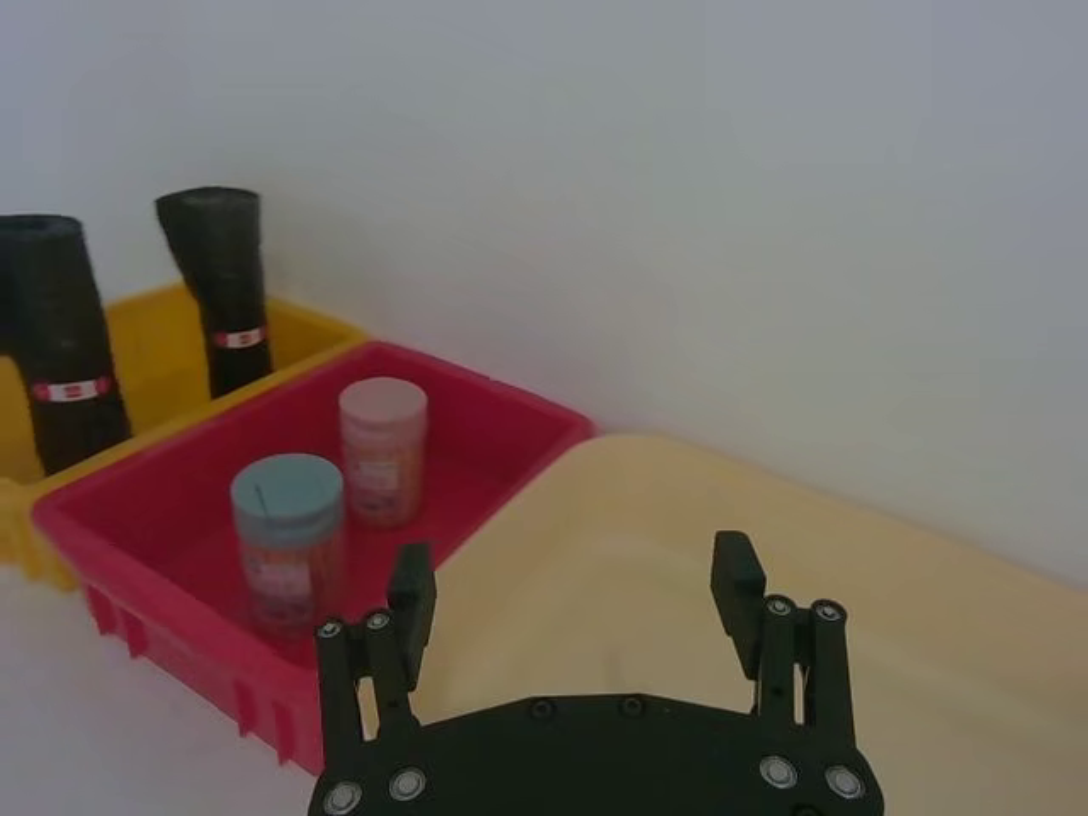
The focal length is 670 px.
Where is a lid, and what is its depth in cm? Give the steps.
Location: (289, 493)
Endpoints: (232, 501), (342, 501)
Span in pixels = 342 - 232 = 110 px
True span ≈ 4.8 cm
Depth = focal length × true span / span in pixels = 670 × 4.8 / 110 = 29.2 cm
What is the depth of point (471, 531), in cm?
30.7
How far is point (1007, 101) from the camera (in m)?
0.261
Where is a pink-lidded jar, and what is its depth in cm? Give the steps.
Location: (383, 408)
Endpoints: (383, 378), (383, 526)
Span in pixels = 526 - 378 = 148 px
True span ≈ 8.9 cm
Depth = focal length × true span / span in pixels = 670 × 8.9 / 148 = 40.3 cm
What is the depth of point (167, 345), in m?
0.517
